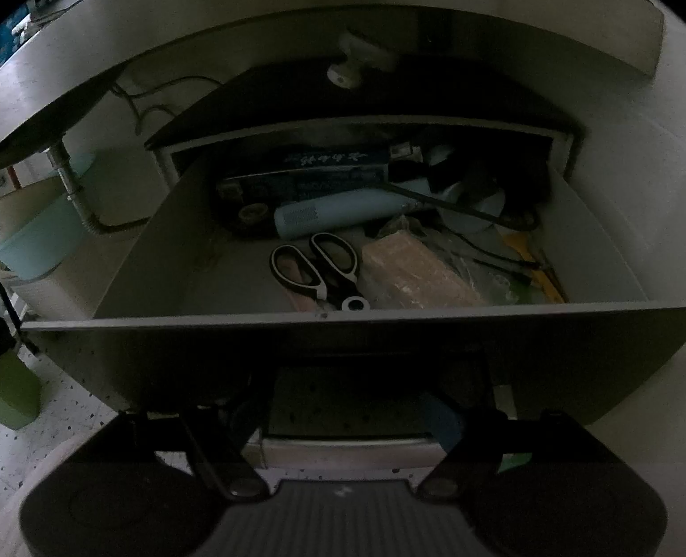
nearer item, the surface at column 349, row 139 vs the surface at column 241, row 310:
The surface at column 241, row 310.
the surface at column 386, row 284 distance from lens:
279 mm.
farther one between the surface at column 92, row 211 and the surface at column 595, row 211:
The surface at column 92, row 211.
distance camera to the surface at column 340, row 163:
341 mm.
